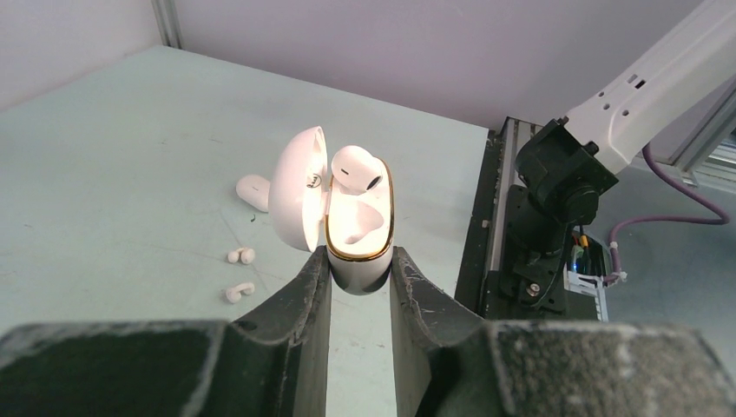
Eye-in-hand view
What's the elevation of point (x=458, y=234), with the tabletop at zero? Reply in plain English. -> Its height is 0 millimeters.
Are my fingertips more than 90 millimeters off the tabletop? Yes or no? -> Yes
